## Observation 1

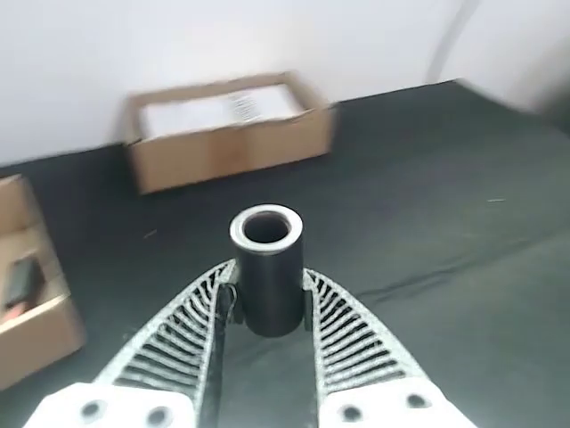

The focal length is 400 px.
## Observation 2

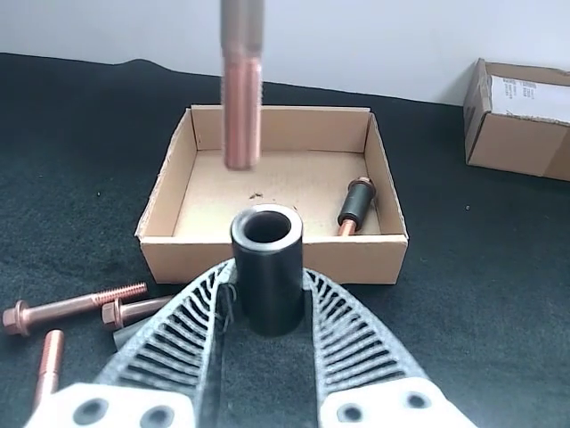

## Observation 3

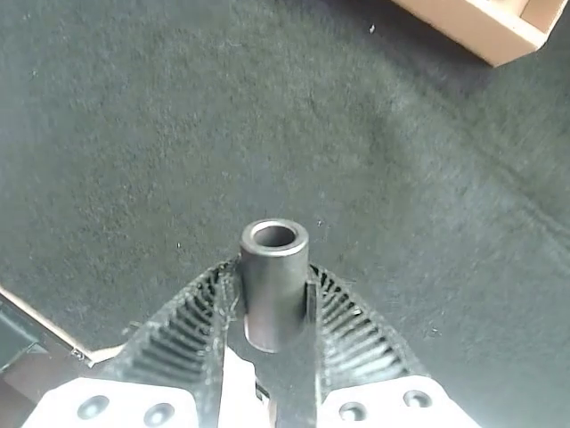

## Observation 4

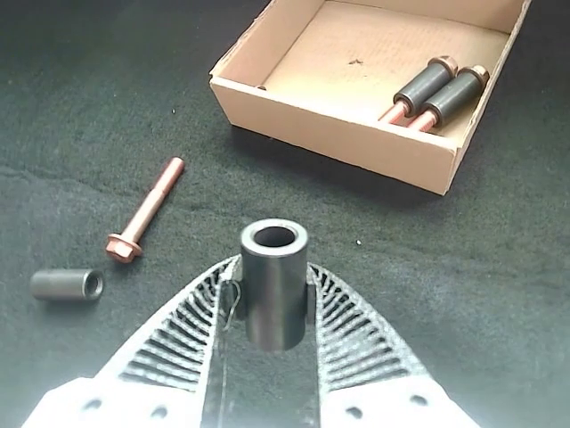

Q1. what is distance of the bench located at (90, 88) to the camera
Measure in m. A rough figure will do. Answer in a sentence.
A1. In this image, the depth of the bench located at (90, 88) is roughly 0.35 metres.

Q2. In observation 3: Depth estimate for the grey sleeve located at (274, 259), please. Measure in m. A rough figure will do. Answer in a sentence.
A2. The grey sleeve located at (274, 259) has a depth from the camera of 0.11 metres.

